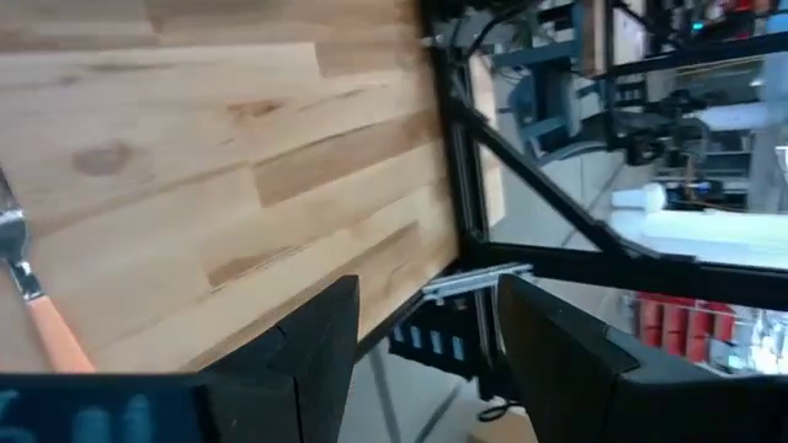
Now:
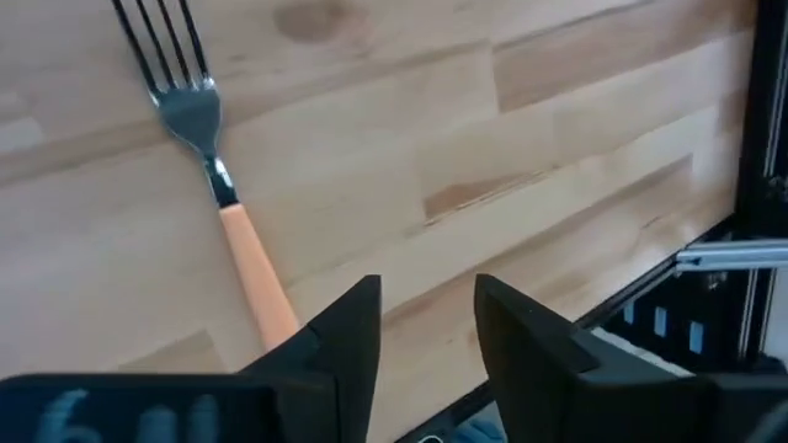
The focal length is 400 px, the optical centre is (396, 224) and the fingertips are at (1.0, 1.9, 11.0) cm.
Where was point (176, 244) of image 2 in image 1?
out of view
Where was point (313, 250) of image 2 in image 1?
[115, 322]
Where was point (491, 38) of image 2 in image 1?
[250, 160]
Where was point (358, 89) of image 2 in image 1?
[146, 202]
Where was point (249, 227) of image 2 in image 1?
[55, 312]
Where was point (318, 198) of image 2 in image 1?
[117, 283]
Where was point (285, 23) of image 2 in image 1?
[82, 164]
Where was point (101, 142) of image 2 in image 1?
out of view
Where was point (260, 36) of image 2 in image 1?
[62, 174]
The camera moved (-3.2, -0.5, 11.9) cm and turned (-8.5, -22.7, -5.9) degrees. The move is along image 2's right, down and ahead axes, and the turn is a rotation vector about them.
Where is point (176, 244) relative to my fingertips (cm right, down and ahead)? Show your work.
In image 1: out of view, so can't triangulate
Depth ≈ 16.9 cm
Right of the camera = (x - centre x) × depth / focal length = (176 - 396) × 16.9 / 400 = -9.3 cm
Down from the camera = (y - centre y) × depth / focal length = (244 - 224) × 16.9 / 400 = 0.8 cm
From the fingertips = (right, down, depth) - fingertips = (-9.3, 0.8, 16.9) - (1.0, 1.9, 11.0) = (-10.3, -1.1, 5.9) cm
Between the fingers? no
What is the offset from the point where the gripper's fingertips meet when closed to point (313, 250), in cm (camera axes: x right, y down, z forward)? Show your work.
In image 1: (115, 322)
Lens distortion: small, but the point shifts too little to triangulate reliably
Depth ≈ 20.2 cm
Right of the camera = (x - centre x) × depth / focal length = (313 - 396) × 20.2 / 400 = -4.2 cm
Down from the camera = (y - centre y) × depth / focal length = (250 - 224) × 20.2 / 400 = 1.3 cm
From the fingertips = (right, down, depth) - fingertips = (-4.2, 1.3, 20.2) - (1.0, 1.9, 11.0) = (-5.2, -0.6, 9.2) cm
Between the fingers? no
